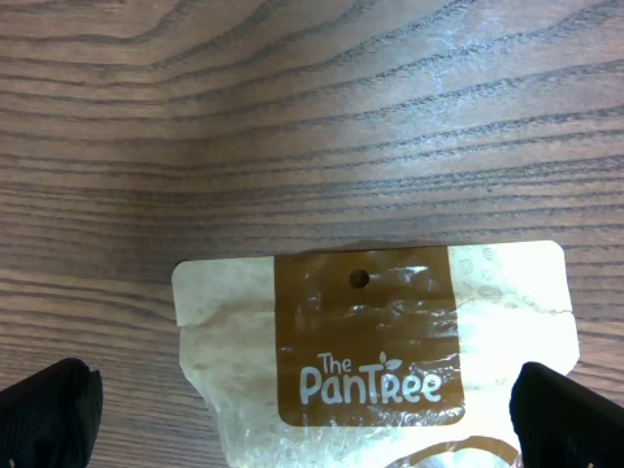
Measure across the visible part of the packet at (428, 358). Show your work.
Physical size ≈ 16.1 cm
Edge pixels: (183, 371), (578, 351)
Apparent size = √((578 - 183)² + (371 - 351)²) = 396 px
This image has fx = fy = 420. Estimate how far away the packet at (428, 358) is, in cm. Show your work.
Depth = focal length × physical size / apparent size = 420 × 16.1 / 396 = 17.1 cm
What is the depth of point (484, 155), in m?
0.157
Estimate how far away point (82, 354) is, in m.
0.196
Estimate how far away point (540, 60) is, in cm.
14.6
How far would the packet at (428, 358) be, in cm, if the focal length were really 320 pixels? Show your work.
Depth = focal length × physical size / apparent size = 320 × 16.1 / 396 = 13.0 cm
